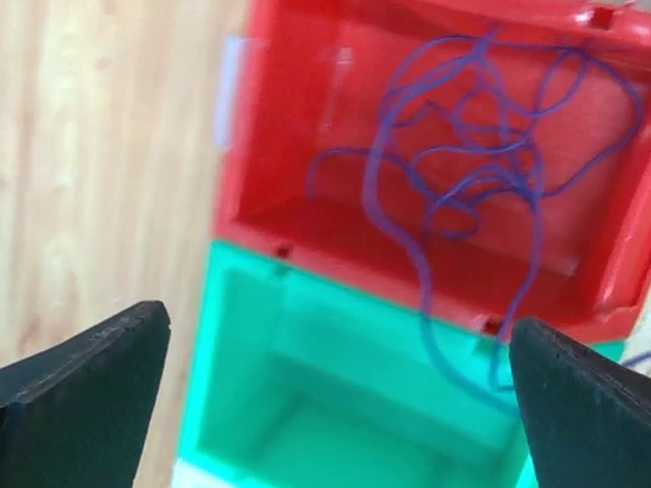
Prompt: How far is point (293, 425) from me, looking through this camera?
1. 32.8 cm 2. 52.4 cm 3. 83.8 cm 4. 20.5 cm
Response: 1. 32.8 cm

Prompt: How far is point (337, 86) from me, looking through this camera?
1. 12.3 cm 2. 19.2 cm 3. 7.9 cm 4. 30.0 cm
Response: 4. 30.0 cm

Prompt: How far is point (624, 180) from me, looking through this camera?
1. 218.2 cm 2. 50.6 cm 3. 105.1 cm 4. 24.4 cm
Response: 4. 24.4 cm

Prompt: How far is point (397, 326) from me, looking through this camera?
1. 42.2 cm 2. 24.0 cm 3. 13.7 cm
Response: 2. 24.0 cm

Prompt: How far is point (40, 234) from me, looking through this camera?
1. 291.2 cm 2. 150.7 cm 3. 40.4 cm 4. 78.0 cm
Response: 3. 40.4 cm

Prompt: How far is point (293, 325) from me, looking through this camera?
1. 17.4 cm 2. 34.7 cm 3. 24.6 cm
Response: 2. 34.7 cm

